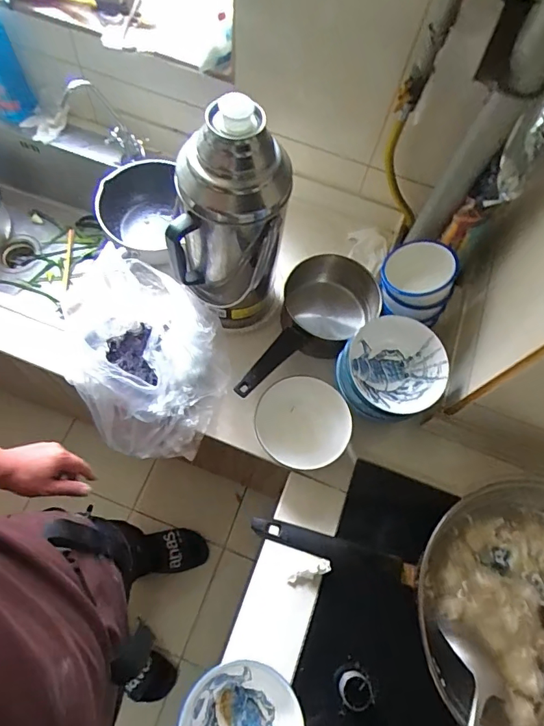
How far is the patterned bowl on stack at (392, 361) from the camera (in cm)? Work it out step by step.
Edge pixels: (336, 366), (449, 366)
True span ≈ 17.1 cm
Span in the image = 449 - 336 = 113 px
Focal length ≈ 450 px
Distance = focal length × true span / span in the image = 450 × 17.1 / 113 = 68.1 cm
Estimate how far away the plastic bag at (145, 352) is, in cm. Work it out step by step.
Edge pixels: (123, 250), (125, 455)
True span ≈ 32.4 cm
Span in the image = √((125 - 123)² + (455 - 250)²) = 205 px
Distance = focal length × true span / span in the image = 450 × 32.4 / 205 = 71.1 cm
